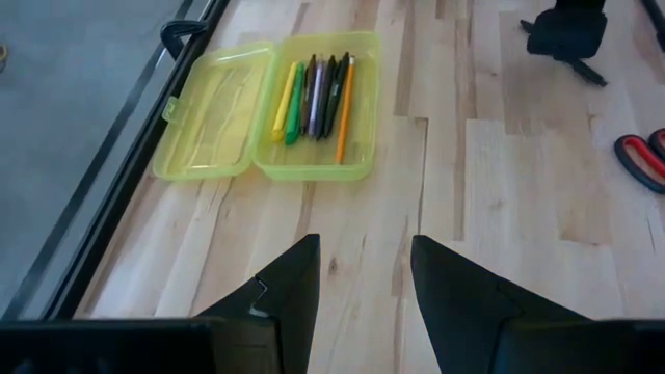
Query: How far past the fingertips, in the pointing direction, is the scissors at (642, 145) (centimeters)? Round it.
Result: Roughly 24 cm.
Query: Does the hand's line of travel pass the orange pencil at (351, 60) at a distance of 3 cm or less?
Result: nope
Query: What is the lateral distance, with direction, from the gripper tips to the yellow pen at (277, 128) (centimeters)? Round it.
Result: Estimate: 8 cm to the left.
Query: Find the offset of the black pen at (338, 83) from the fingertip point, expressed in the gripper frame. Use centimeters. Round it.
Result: 1 cm to the left, 4 cm up and 37 cm forward to get there.
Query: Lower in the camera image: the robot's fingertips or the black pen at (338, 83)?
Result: The robot's fingertips are lower in the camera image.
